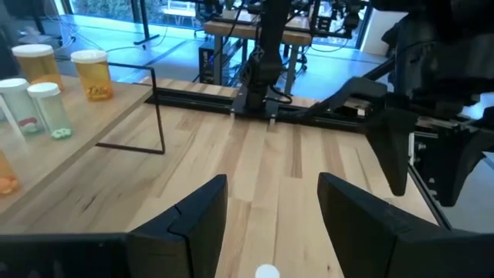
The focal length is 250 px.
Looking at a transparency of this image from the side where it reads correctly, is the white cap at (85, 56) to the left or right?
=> left
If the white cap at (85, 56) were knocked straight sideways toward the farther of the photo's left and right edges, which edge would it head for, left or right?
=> right
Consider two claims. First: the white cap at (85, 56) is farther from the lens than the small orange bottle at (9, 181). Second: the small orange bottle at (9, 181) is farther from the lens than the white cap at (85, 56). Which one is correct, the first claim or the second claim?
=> the first claim
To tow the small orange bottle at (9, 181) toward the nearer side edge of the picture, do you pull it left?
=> yes
